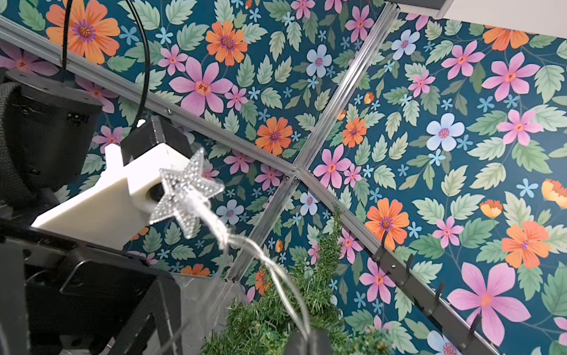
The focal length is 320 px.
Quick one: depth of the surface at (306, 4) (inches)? Looks like 32.3 in.
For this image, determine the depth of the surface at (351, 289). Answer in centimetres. It's 80.7 cm away.
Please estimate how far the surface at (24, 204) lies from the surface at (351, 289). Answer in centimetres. Around 71.9 cm, point to point.
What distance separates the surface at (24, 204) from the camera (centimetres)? Estimated at 22.2 cm.
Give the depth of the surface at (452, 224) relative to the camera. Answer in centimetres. I'd estimate 65.7 cm.
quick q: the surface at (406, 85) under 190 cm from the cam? yes
